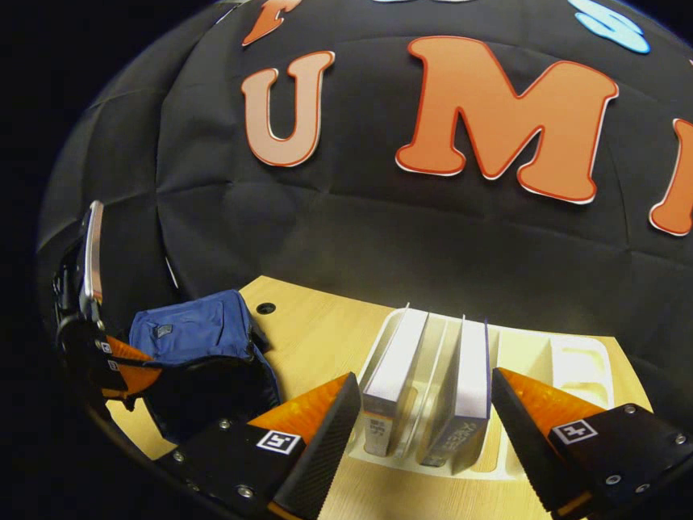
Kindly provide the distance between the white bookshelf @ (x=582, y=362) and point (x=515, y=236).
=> 28.3 cm.
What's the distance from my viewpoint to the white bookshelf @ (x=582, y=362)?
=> 20.8 cm.
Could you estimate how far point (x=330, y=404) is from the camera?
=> 10.7 cm.
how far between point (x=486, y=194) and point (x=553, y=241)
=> 16.6 cm.
